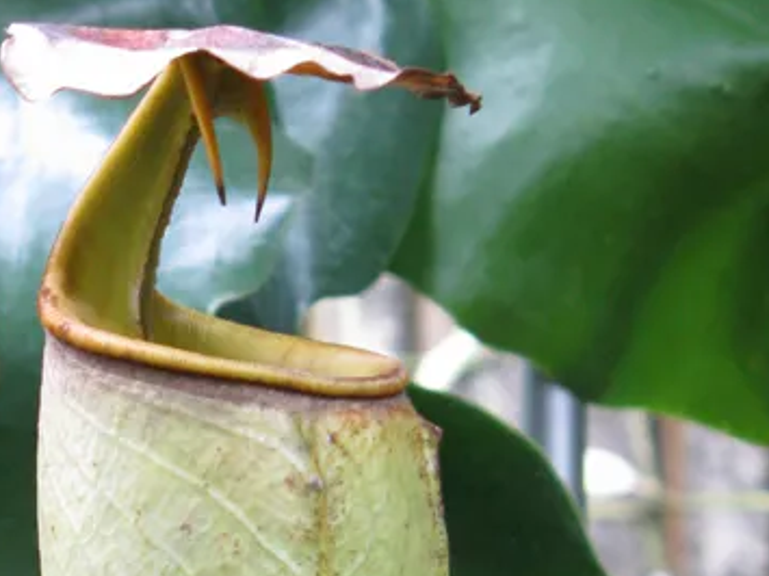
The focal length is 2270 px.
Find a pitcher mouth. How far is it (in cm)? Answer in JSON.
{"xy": [133, 239], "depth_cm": 22.3}
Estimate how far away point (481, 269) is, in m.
0.307
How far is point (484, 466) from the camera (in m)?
0.291
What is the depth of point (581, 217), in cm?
30.5
